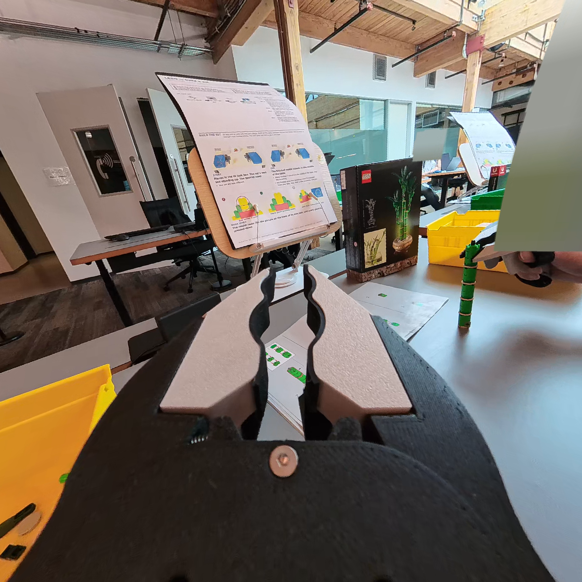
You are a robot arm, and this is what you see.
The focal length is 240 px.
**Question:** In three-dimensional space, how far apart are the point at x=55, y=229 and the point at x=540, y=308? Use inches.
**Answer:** 189.3

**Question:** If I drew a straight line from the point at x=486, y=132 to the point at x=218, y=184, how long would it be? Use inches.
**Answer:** 61.0

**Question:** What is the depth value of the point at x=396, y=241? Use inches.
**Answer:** 23.9

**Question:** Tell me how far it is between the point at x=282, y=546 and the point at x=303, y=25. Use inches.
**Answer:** 231.6

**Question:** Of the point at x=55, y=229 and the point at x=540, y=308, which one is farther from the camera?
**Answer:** point at x=55, y=229

